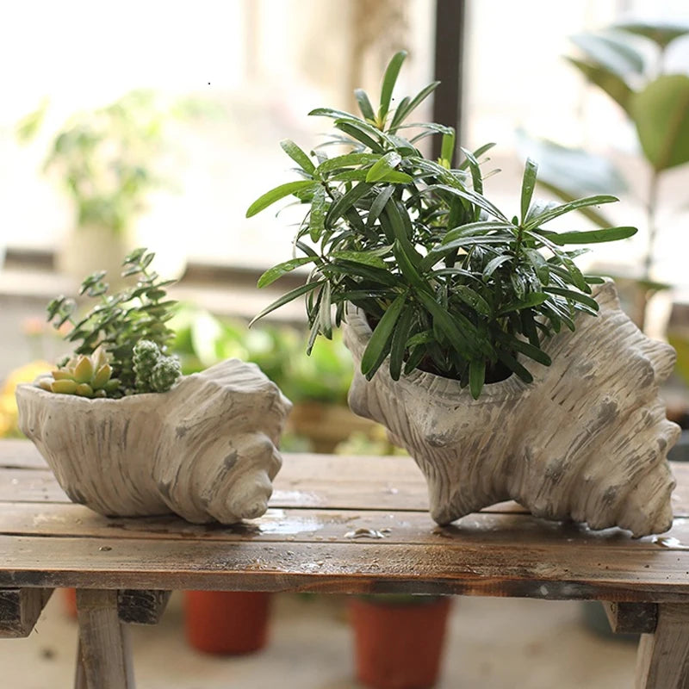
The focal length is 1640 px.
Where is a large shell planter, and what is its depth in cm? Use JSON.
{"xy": [541, 427], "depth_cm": 137.6}
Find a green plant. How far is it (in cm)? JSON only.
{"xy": [429, 248], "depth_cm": 139.4}
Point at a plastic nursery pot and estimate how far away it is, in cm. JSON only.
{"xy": [226, 621], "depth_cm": 206.1}
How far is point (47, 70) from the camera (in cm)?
266.3
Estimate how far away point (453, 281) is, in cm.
136.3
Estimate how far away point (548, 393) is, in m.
1.37
